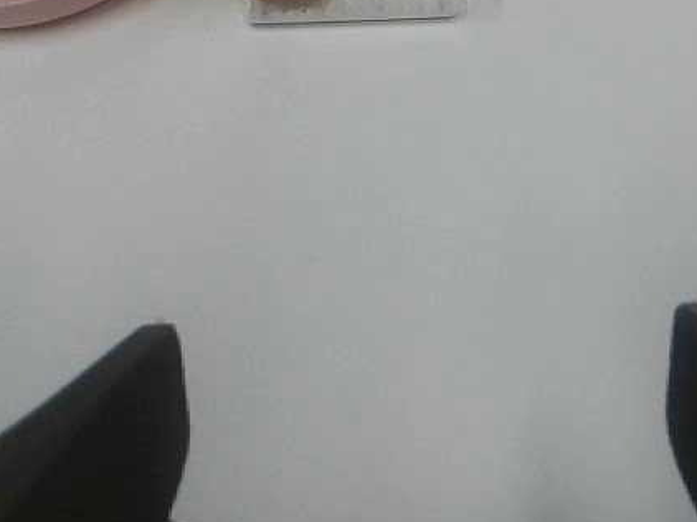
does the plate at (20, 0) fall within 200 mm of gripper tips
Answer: No
